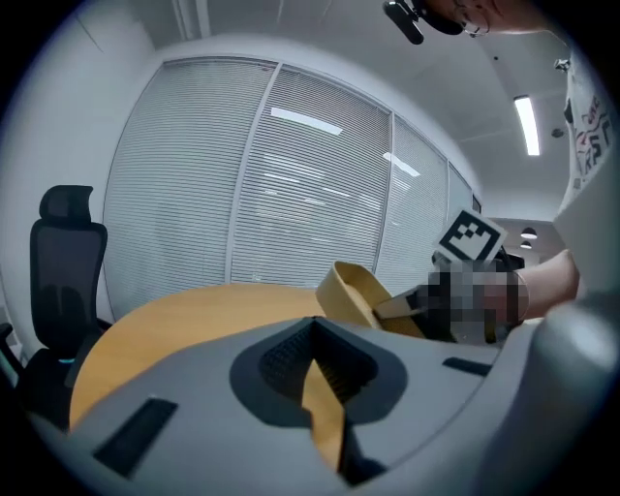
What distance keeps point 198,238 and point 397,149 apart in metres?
1.62

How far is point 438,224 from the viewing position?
4.278 ft

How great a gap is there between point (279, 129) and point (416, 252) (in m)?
1.50

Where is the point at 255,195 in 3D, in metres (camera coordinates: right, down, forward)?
(-0.310, -0.298, 0.765)

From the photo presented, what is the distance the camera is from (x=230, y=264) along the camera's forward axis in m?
0.77

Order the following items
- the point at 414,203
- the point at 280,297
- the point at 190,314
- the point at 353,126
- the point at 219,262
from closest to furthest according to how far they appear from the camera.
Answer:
1. the point at 190,314
2. the point at 280,297
3. the point at 219,262
4. the point at 353,126
5. the point at 414,203

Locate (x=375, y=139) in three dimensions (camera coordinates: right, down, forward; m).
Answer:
(0.505, -0.854, 0.930)

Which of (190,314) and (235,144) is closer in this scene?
(190,314)

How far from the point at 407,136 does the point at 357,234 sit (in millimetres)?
1125

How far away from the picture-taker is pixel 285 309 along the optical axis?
22.30 inches

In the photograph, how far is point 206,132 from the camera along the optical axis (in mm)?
605

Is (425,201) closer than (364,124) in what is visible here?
No

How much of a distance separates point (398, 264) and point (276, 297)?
1.06 metres

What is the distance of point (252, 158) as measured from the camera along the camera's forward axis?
722mm

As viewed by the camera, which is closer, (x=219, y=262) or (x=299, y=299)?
(x=299, y=299)

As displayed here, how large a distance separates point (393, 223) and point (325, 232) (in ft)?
2.01

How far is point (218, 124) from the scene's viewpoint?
24.25 inches

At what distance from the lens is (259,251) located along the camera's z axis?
82.1 centimetres

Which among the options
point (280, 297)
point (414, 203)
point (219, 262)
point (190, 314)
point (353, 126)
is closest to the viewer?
point (190, 314)

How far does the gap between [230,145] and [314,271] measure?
0.92 metres

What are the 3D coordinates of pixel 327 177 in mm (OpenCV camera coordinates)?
(110, -450, 874)

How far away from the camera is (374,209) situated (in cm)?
101.3

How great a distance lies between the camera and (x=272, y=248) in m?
0.84
